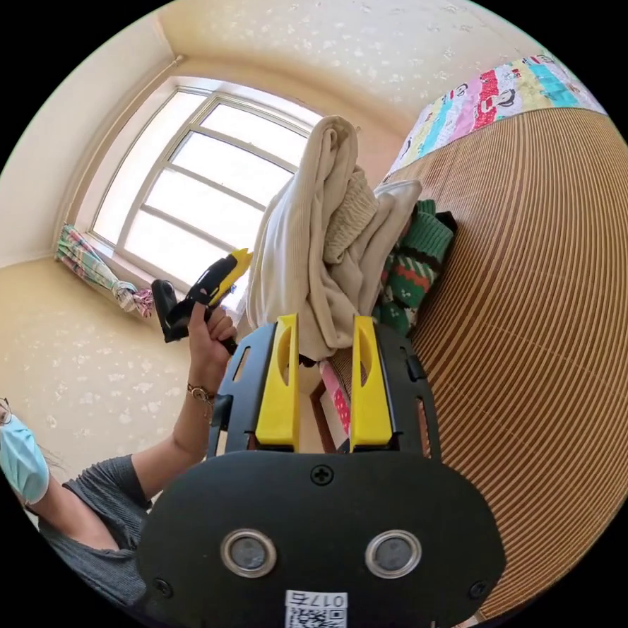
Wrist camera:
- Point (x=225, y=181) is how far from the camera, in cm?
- 133.9 cm
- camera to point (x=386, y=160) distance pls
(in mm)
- 1202 mm
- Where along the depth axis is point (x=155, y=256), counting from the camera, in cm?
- 139.7 cm
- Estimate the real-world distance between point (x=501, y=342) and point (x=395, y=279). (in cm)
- 17.5 cm
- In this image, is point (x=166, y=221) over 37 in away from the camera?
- yes
